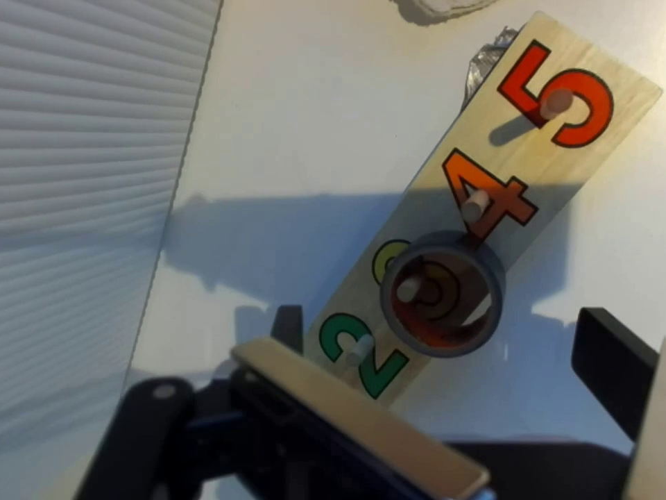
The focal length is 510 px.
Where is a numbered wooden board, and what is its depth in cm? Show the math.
Position in the image: (510, 153)
Endpoints: (417, 174), (523, 251)
Span in pixels = sqrt((523 - 417)^2 + (251 - 174)^2) = 131 px
Actual span: about 5.3 cm
Depth = focal length * actual span / span in pixels = 510 * 5.3 / 131 = 20.6 cm
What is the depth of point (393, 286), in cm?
20.3
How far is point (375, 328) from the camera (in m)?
0.232
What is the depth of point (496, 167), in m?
0.200
